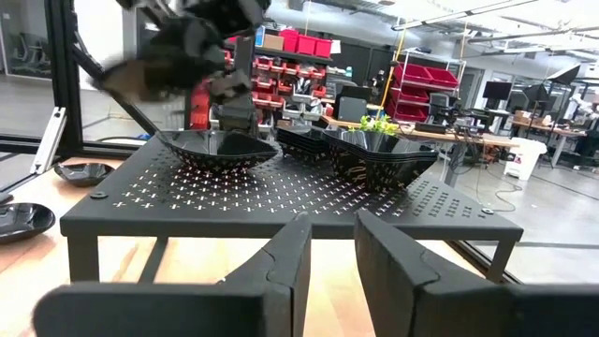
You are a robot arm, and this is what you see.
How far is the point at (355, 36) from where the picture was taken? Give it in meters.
I'd say 4.276 m.
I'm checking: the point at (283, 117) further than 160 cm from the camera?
Yes
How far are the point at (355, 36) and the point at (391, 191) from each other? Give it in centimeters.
My estimate is 448.4 cm.
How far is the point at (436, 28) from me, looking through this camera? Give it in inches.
It's about 168.4 in away.
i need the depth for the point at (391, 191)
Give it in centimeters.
I'd say 28.1 cm.
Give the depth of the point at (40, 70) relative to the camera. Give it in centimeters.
Maybe 427.4 cm.
